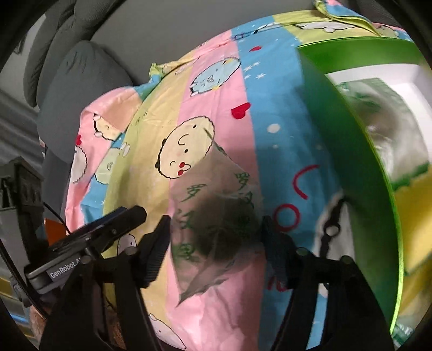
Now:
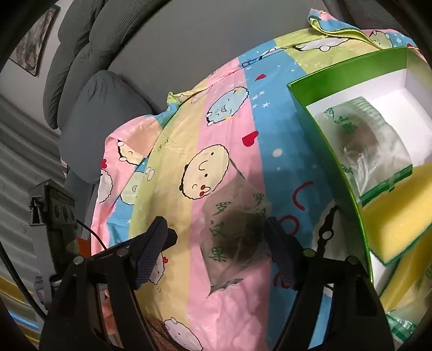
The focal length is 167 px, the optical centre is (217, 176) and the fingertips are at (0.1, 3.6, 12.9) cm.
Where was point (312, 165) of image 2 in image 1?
[316, 146]
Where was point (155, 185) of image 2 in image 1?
[129, 162]
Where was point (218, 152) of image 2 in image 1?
[202, 125]
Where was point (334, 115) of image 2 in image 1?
[349, 91]
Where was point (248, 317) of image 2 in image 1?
[236, 322]
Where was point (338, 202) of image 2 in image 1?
[348, 193]
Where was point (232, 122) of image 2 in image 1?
[220, 92]
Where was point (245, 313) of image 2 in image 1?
[232, 317]
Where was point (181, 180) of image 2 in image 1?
[158, 156]
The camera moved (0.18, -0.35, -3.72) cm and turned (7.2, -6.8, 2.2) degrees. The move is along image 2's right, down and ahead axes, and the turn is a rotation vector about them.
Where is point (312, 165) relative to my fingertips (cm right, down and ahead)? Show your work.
Match in image 1: (316, 146)
Lens distortion: noticeable, but triangulation still works here
Corrected for the turn = (316, 146) rotated by (-7.2, 6.8, -2.2) degrees = (342, 161)
Shift in x = 342 - 312 = 30 px
Pixels from centre = 342 - 217 = 125 px
Depth = (focal length × move right - pixels from centre × move ahead) / shift = (167 × 0.18 - 125 × (-3.72)) / 30 = (30.06 - (-465)) / 30 = 495.06 / 30 = 16.5 cm
Right of the camera ≈ 10.7 cm
Down from the camera ≈ -1.2 cm
Offset = (right, down, depth) - fingertips = (10.7, -1.2, 16.5) - (0.1, 3.6, 12.9) = (10.6, -4.8, 3.6) cm
Is that point where the fingertips would close? no
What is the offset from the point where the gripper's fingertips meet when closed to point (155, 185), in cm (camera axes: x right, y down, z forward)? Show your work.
Match in image 1: (129, 162)
Lens distortion: too large to triangulate
Depth by eye ≈ 35.7 cm
Right of the camera ≈ -14.0 cm
Down from the camera ≈ 2.1 cm
Offset = (right, down, depth) - fingertips = (-14.0, 2.1, 35.7) - (0.1, 3.6, 12.9) = (-14.1, -1.5, 22.8) cm
Is that point where the fingertips would close? no
